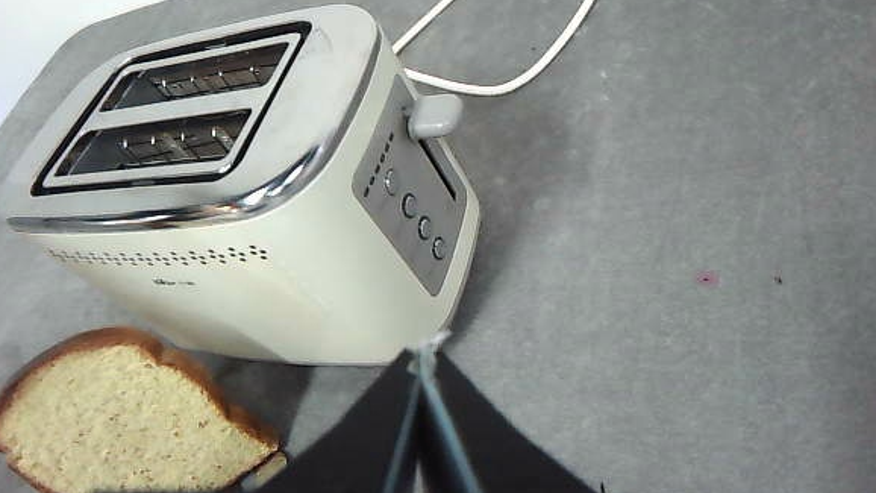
Using the gripper's own axes, the move from the fingertips to the bread is 18 cm to the left, 16 cm down and 22 cm forward.
Relative to the end effector, the brown crust seen at (109, 335) falls on the left.
Lining my fingers up with the toaster takes a sideways move of 8 cm to the left.
